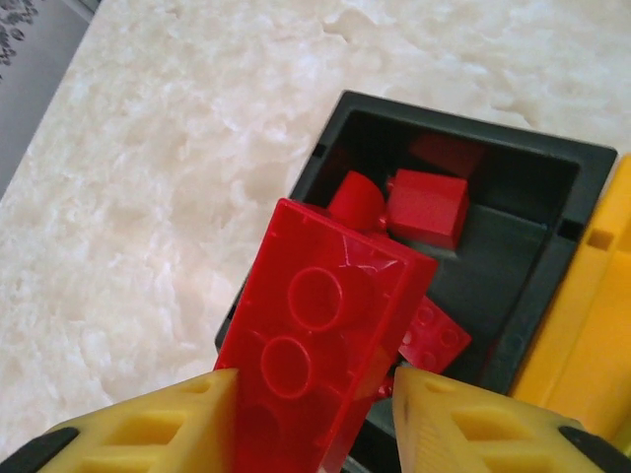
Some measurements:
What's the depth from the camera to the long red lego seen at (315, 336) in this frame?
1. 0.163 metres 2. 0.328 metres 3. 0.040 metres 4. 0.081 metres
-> 4
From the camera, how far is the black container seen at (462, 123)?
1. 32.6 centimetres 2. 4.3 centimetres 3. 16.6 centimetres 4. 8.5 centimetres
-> 3
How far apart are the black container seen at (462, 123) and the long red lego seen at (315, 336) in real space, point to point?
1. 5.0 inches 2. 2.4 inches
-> 1
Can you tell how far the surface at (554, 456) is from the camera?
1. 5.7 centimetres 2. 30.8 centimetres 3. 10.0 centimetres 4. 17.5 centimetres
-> 1
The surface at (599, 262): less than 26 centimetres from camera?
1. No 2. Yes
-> 2
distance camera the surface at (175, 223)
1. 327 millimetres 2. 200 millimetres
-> 1
